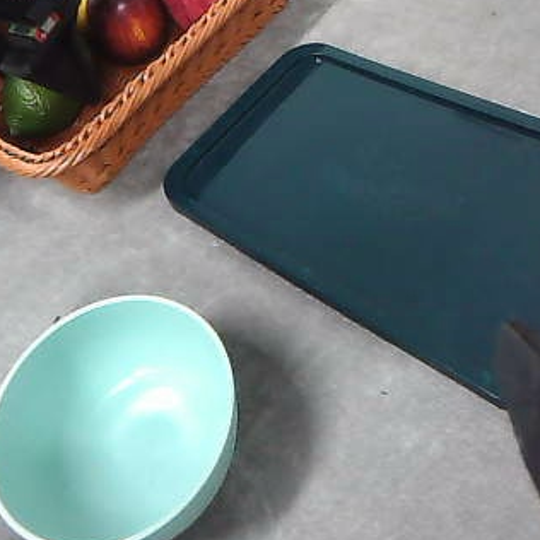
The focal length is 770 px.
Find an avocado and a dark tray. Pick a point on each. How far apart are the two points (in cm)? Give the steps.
Avocado: pixel (38, 110), depth ≈ 53.2 cm
Dark tray: pixel (422, 207), depth ≈ 43.6 cm
Offset across the image ≈ 24.7 cm
Depth offset = 53.2 - 43.6 = 9.6 cm
Total distance = √(offset across the image² + depth offset²) = √(24.7² + 9.6²) = 26.5 cm
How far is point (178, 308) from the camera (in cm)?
37.5
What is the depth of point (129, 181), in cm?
52.2
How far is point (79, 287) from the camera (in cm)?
47.5
